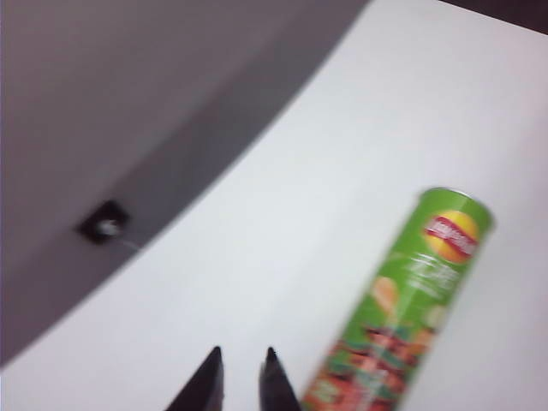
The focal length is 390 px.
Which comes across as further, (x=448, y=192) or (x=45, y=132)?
(x=45, y=132)

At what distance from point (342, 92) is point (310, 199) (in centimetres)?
16.3

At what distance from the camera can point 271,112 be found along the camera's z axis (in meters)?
1.089

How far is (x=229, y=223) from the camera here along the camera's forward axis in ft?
1.392

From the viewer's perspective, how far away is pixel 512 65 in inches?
18.80

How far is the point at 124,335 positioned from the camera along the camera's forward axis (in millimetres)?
377

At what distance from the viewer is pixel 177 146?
882 millimetres

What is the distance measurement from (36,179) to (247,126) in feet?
1.741

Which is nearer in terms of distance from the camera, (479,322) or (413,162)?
(479,322)

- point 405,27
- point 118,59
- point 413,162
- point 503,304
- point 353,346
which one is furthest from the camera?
point 118,59

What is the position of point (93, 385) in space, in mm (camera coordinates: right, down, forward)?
(-171, 164, 357)

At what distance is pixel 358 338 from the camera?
0.932ft

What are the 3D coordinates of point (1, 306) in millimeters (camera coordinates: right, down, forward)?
(-529, 188, 735)

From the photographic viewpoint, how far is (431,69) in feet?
1.623

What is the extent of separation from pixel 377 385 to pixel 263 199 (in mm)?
229

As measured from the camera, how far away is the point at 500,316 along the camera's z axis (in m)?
0.339

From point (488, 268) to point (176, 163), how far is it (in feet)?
2.360

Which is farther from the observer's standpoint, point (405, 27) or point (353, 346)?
point (405, 27)

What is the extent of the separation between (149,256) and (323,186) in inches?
8.00

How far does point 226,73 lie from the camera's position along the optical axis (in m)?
0.873

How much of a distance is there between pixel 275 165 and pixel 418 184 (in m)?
0.160

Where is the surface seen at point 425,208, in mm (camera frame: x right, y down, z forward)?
(123, 2, 333)

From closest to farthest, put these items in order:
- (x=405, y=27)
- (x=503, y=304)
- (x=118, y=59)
1. (x=503, y=304)
2. (x=405, y=27)
3. (x=118, y=59)
